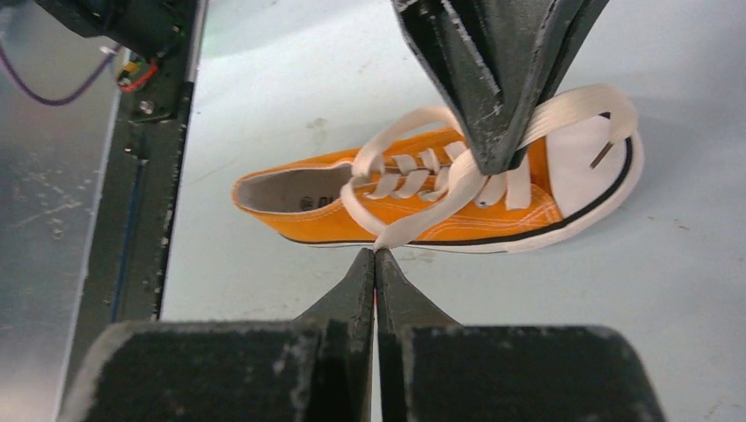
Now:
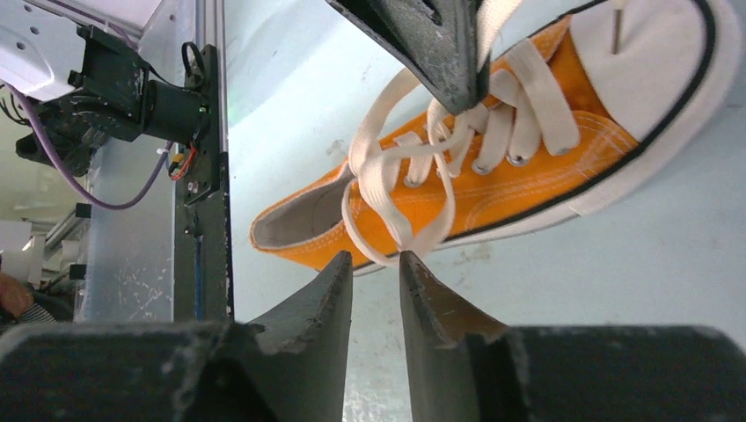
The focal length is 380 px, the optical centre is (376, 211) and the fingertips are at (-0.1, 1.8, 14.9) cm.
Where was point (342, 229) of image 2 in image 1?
[325, 213]
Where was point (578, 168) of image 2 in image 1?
[519, 222]
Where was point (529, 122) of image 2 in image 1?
[499, 181]
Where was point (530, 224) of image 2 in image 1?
[470, 248]
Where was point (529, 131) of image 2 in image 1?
[497, 187]
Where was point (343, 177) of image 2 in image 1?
[337, 168]
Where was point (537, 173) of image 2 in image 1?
[491, 217]
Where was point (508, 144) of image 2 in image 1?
[479, 191]
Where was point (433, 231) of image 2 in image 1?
[404, 236]
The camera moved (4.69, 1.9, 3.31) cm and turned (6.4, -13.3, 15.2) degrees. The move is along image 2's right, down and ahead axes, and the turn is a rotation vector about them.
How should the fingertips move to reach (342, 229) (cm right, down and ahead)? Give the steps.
Same point in image 1: (325, 213)
Lens distortion: small
Without the rotation = (325, 213) rotated by (-6.4, 13.3, -15.2) degrees = (421, 257)
Disparity in x = 421 - 342 = 79 px
Pixels from centre = 421 - 376 = 45 px
Depth = (focal length · move right - pixels from centre · move ahead) / disparity = (380 · 4.69 - 45 · 3.31) / 79 = (1782.2 - 148.95) / 79 = 1633.25 / 79 = 20.7 cm
Right of the camera = (x - centre x) · depth / focal length = (342 - 376) · 20.7 / 380 = -1.9 cm
Down from the camera = (y - centre y) · depth / focal length = (229 - 211) · 20.7 / 380 = 1.0 cm
Offset = (right, down, depth) - fingertips = (-1.9, 1.0, 20.7) - (-0.1, 1.8, 14.9) = (-1.8, -0.8, 5.8) cm
If I closed now, would that point be between the fingertips? no
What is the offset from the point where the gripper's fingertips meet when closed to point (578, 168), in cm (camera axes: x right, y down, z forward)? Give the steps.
Same point in image 1: (519, 222)
Lens distortion: small
Without the rotation = (519, 222) rotated by (-6.4, 13.3, -15.2) degrees = (635, 213)
Disparity in x = 635 - 578 = 57 px
Pixels from centre = 635 - 376 = 259 px
Depth = (focal length · move right - pixels from centre · move ahead) / disparity = (380 · 4.69 - 259 · 3.31) / 57 = (1782.2 - 857.29) / 57 = 924.91 / 57 = 16.2 cm
Right of the camera = (x - centre x) · depth / focal length = (578 - 376) · 16.2 / 380 = 8.6 cm
Down from the camera = (y - centre y) · depth / focal length = (168 - 211) · 16.2 / 380 = -1.8 cm
Offset = (right, down, depth) - fingertips = (8.6, -1.8, 16.2) - (-0.1, 1.8, 14.9) = (8.7, -3.6, 1.3) cm
If I closed now, would that point be between the fingertips? no
